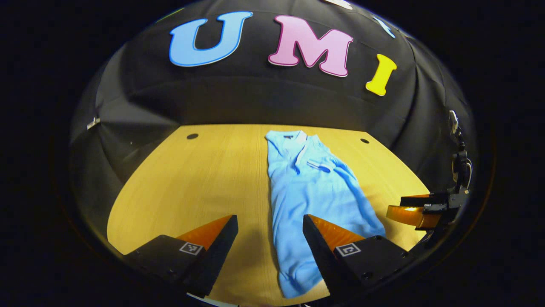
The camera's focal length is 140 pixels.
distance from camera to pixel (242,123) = 23.9 in
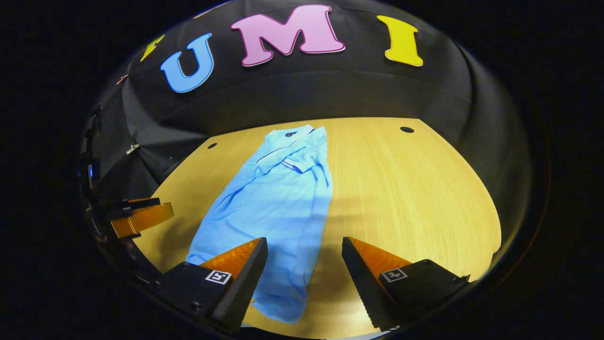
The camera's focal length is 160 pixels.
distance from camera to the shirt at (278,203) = 11.3 in
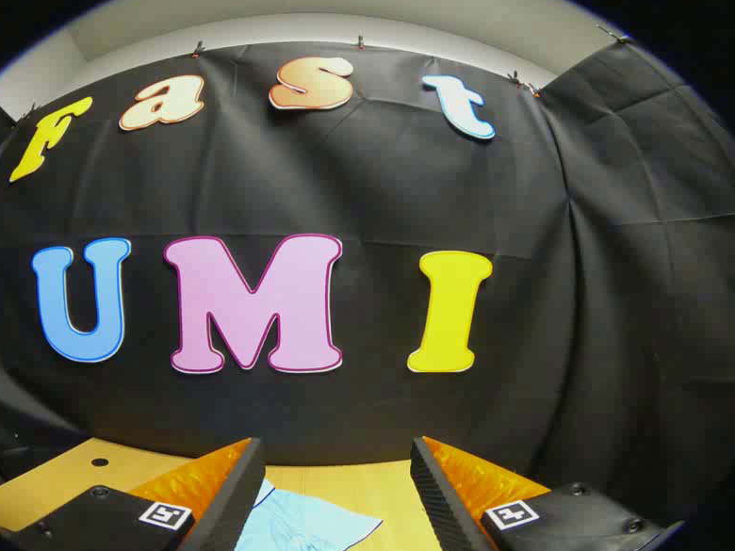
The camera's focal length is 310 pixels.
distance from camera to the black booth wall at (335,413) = 23.4 in
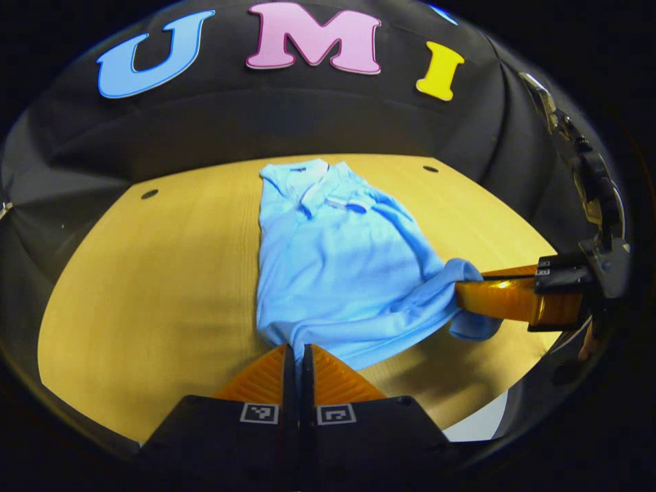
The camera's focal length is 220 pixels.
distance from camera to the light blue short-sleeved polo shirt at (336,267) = 10.2 in
